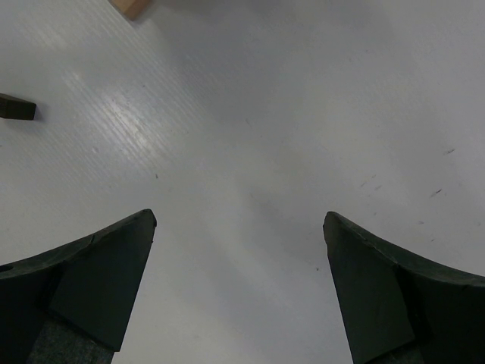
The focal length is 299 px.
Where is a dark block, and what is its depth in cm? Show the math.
Location: (17, 107)
Edges: (16, 119), (18, 97)
Span in pixels = √((18 - 16)² + (119 - 97)²) = 22 px
Physical span ≈ 1.7 cm
Depth = focal length × physical span / span in pixels = 299 × 1.7 / 22 = 23.1 cm
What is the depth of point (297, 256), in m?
0.265
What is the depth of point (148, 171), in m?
0.254
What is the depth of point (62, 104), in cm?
24.6
